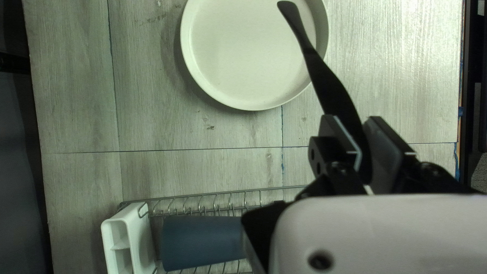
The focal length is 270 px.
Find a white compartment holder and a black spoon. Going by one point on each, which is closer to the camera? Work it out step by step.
White compartment holder: at (131, 232), depth ≈ 44.1 cm
Black spoon: at (333, 97), depth ≈ 16.3 cm
Depths: 16.3 < 44.1
Answer: black spoon
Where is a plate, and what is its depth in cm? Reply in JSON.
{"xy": [242, 55], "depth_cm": 48.1}
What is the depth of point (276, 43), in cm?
47.7
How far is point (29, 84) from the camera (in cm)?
52.5
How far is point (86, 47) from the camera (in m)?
0.498
